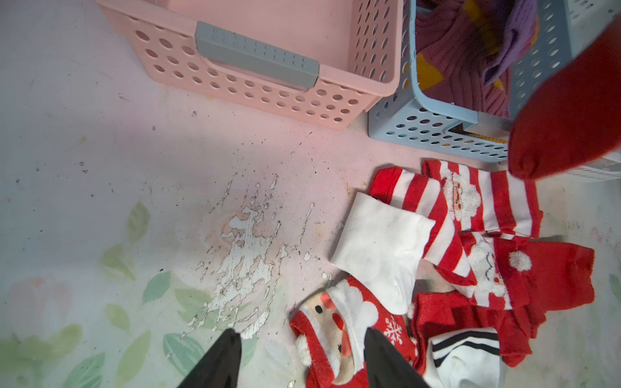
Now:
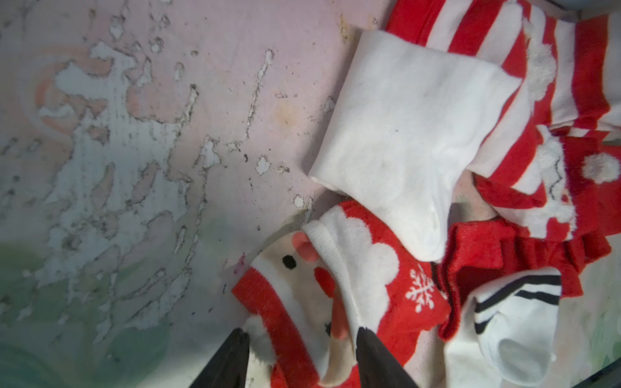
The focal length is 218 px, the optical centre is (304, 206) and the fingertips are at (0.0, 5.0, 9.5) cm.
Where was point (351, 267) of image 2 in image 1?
[352, 314]
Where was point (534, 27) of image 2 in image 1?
[462, 175]
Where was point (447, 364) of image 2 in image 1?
out of view
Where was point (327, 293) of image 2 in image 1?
[339, 327]
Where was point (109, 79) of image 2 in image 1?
[247, 221]
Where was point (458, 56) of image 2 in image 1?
[402, 210]
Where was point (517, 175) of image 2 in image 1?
[454, 265]
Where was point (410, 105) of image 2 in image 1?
[381, 230]
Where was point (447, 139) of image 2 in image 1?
[400, 247]
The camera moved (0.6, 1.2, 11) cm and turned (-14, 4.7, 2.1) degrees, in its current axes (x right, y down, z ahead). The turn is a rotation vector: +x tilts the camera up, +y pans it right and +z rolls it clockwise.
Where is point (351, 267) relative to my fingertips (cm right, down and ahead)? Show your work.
Same point in image 1: (352, 314)
Lens distortion: small
With the camera's turn undone = (352, 314) rotated by (14, -4.7, -2.1) degrees = (333, 251)
Parallax in x = 333 - 351 = -18 px
Pixels from centre = 333 - 304 = 29 px
Depth = (focal length * move right - pixels from centre * move ahead) / parallax = (218 * 0.6 - 29 * 11) / (-18) = (130.8 - 319) / (-18) = -188.2 / (-18) = 10.5 cm
Right of the camera ≈ 2.3 cm
Down from the camera ≈ 2.7 cm
From the fingertips = (right, down, depth) - fingertips = (2.3, 2.7, 10.5) - (0.0, 5.0, 9.5) = (2.3, -2.3, 1.0) cm
Between the fingers? no
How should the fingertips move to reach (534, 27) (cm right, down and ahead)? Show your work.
Same point in image 1: (462, 175)
Lens distortion: small
With the camera's turn undone = (462, 175) rotated by (14, -4.7, -2.1) degrees = (444, 115)
Parallax in x = 444 - 534 = -90 px
Pixels from centre = 444 - 304 = 140 px
Depth = (focal length * move right - pixels from centre * move ahead) / parallax = (218 * 0.6 - 140 * 11) / (-90) = (130.8 - 1540) / (-90) = -1409.2 / (-90) = 15.7 cm
Right of the camera ≈ 16.6 cm
Down from the camera ≈ -12.1 cm
From the fingertips = (right, down, depth) - fingertips = (16.6, -12.1, 15.7) - (0.0, 5.0, 9.5) = (16.6, -17.1, 6.2) cm
Between the fingers? no
